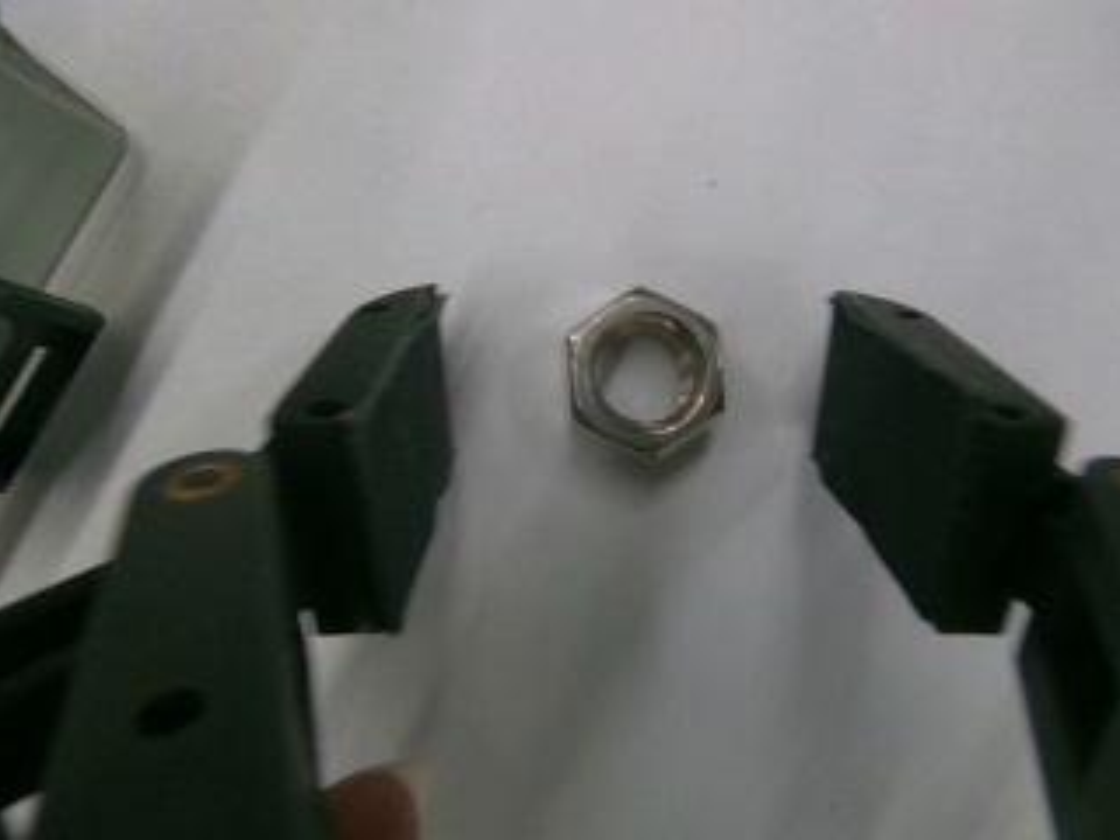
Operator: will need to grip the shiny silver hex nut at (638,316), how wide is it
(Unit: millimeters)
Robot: 20 millimetres
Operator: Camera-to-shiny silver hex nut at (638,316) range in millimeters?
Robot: 100 millimetres
